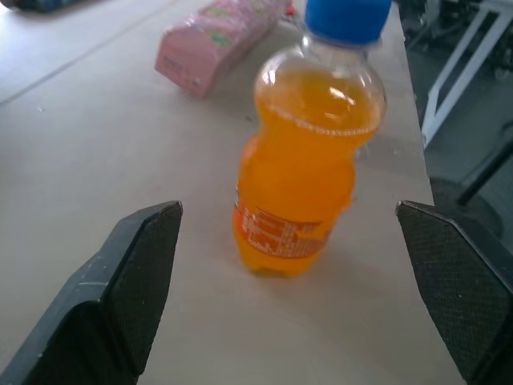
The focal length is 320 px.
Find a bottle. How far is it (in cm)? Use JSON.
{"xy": [309, 160], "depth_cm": 12.8}
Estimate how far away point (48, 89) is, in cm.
29.3
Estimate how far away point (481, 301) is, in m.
0.065
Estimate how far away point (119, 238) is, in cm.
7.0
